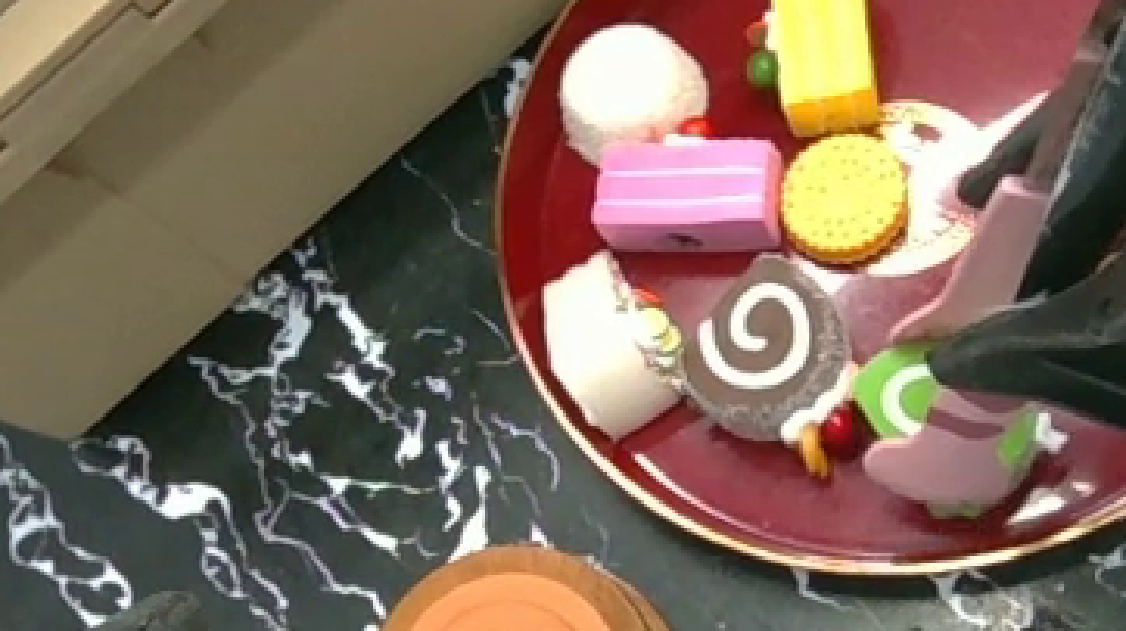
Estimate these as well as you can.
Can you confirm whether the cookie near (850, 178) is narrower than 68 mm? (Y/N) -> Y
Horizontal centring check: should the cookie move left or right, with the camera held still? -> left
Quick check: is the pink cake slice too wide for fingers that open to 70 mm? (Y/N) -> N
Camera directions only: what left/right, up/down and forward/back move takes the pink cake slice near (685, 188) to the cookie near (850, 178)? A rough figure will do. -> right: 60 mm, up: 3 mm and back: 0 mm
